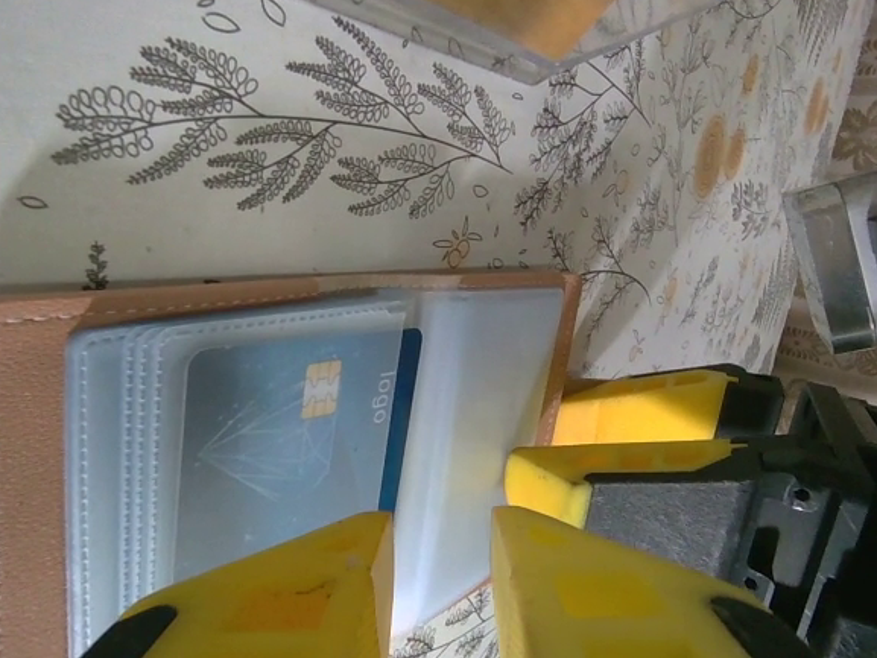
> How far does the arm still need to advance before the fingertips are even with the teal-blue credit card at (291, 442)?
Options: 1.0 in | 0.5 in
1.0 in
> The gripper needs to line up with the teal-blue credit card at (291, 442); what side-to-side move does that take?
Options: left: 1.2 in | right: 1.2 in
left: 1.2 in
